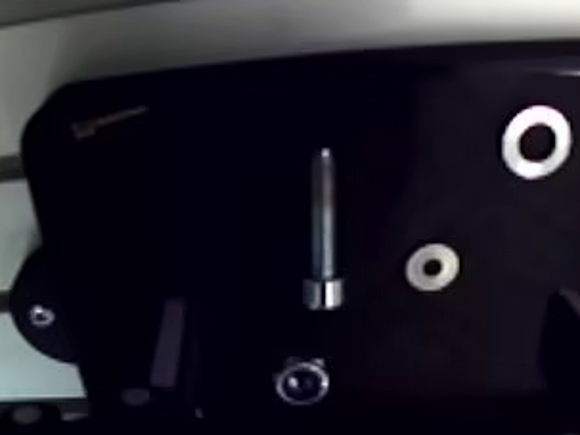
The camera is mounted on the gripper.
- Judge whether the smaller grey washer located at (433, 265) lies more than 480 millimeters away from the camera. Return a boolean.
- False
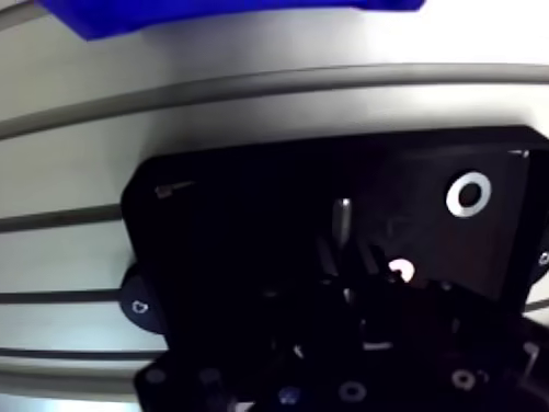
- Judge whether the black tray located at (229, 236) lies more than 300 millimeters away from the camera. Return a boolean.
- False
